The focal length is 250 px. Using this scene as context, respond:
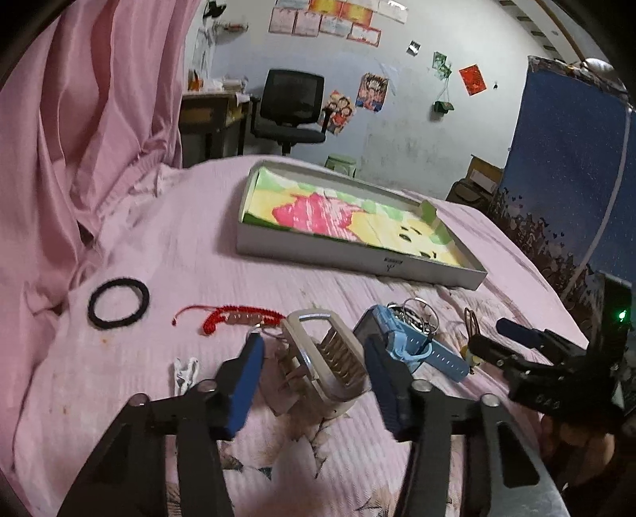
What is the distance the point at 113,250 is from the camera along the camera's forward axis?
0.200 metres

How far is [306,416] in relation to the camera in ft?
0.389

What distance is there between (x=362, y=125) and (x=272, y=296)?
223.1 centimetres

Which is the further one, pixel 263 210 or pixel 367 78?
pixel 367 78

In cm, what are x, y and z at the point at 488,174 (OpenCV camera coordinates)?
(122.6, -72.1, 128.6)

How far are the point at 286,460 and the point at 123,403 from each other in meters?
0.097

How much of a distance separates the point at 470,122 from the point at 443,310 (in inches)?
111.28

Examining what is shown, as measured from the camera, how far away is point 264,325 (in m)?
0.164

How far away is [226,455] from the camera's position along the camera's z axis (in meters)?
0.091

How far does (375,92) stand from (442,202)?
1.737m

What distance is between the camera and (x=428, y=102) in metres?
1.730

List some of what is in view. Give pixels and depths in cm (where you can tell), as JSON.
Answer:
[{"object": "light blue watch", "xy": [410, 342]}, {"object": "pink bedsheet", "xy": [199, 259], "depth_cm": 21.1}, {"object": "red braided bracelet", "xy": [235, 316]}, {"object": "small white clip", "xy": [186, 372], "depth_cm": 11.9}, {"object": "black hair tie", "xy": [118, 303]}]

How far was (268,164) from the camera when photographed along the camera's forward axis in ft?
1.304

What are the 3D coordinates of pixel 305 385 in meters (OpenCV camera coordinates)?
(-0.004, 0.054, 0.114)

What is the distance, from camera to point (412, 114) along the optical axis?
1.823 m

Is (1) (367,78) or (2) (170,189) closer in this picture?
(2) (170,189)

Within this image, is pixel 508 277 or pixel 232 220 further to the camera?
pixel 508 277

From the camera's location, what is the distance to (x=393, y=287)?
26.1cm
